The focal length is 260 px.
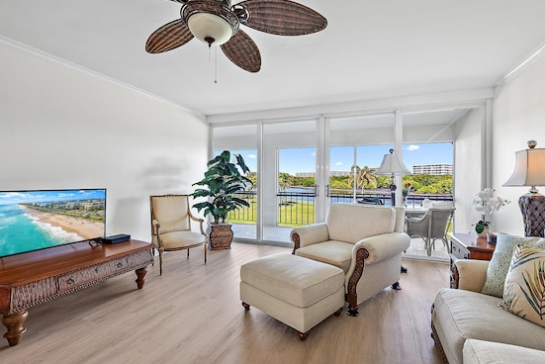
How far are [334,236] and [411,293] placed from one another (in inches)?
37.2

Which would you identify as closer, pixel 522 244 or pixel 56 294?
pixel 522 244

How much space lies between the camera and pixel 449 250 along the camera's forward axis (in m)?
2.95

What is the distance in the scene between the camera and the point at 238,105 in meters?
4.43

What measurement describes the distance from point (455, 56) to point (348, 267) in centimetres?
234

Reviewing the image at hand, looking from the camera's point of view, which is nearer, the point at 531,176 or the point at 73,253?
the point at 531,176

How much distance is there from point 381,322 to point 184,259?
2.74 meters

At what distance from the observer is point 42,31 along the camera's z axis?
2.32 m

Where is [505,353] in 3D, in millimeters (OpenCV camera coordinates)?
(908, 666, 988)

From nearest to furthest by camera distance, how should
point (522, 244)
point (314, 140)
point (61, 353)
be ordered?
point (522, 244) < point (61, 353) < point (314, 140)

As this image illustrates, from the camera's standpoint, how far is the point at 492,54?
8.26ft

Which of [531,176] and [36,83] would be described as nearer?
[531,176]

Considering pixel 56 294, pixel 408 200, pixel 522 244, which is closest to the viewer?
pixel 522 244

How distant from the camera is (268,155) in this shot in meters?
5.43

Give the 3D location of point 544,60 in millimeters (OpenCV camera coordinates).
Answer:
(2502, -1114, 2333)

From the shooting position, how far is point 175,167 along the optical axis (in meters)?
4.46

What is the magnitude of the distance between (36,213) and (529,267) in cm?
362

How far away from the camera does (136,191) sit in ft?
12.5

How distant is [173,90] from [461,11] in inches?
133

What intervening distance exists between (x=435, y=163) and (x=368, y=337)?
3007mm

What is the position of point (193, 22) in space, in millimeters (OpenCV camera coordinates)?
(-397, -808, 1352)

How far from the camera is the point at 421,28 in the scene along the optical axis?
6.96 ft

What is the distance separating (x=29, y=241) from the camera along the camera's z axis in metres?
2.38
